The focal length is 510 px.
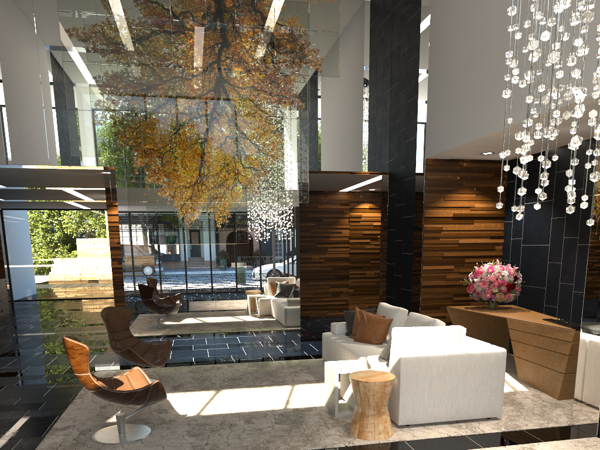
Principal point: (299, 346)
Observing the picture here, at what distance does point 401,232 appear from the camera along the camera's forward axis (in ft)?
26.3

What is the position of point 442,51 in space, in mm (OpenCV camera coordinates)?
(1828, -3773, 6472)

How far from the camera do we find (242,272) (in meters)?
8.22

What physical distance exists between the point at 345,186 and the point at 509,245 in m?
4.08

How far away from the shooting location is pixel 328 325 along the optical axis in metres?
10.4

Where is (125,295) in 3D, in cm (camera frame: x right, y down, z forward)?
(-273, -80, 791)

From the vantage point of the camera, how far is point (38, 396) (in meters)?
5.64

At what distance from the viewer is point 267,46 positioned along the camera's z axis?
6.81 m

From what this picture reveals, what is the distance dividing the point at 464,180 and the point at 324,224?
4.43 m

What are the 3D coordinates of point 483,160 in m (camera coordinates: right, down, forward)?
(2.63, -2.66, 7.25)

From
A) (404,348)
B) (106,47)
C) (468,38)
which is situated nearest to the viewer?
(404,348)

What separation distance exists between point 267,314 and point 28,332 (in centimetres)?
503

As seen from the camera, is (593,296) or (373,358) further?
(373,358)

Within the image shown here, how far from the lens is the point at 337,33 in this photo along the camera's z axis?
22.8ft

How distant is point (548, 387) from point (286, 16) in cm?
580

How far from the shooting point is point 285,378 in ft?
20.6

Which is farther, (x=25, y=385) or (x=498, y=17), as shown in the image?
(x=25, y=385)

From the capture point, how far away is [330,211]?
11.3 metres

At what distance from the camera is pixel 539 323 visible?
18.4ft

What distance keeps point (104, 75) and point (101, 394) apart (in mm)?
4607

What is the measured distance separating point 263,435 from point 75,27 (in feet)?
18.7

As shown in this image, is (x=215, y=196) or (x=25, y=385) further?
(x=215, y=196)

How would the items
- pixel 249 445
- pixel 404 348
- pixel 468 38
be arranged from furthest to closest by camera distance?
pixel 468 38 → pixel 404 348 → pixel 249 445
